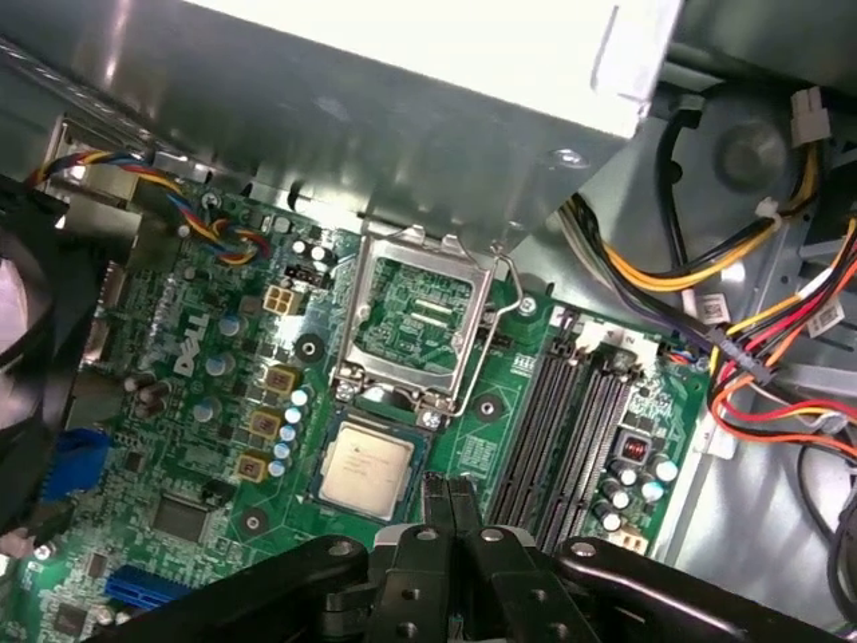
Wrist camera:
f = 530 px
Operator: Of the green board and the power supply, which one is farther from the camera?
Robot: The green board sits farther back.
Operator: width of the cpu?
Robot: Something like 3.4 centimeters.
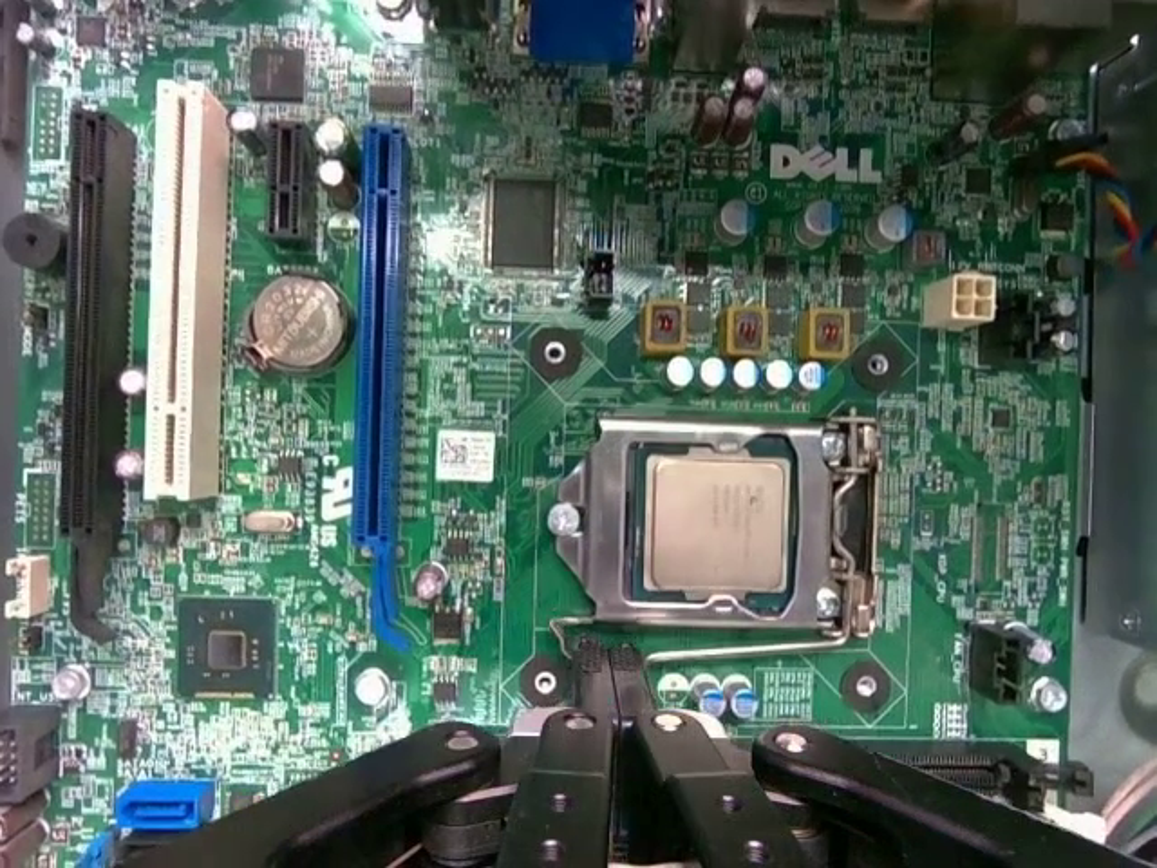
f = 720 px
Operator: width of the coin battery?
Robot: Something like 2.2 centimeters.
